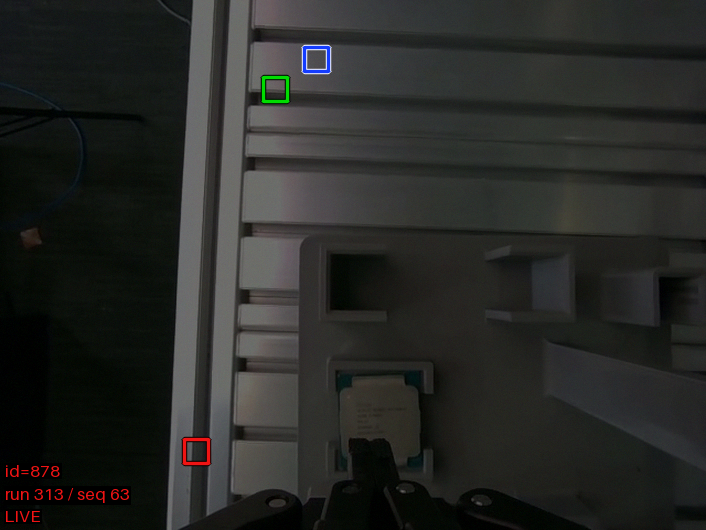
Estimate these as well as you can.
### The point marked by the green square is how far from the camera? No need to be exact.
About 26 cm.

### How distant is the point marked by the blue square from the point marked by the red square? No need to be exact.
About 24 cm.

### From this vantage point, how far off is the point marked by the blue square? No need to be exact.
About 26 cm.

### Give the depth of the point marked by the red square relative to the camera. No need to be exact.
About 25 cm.

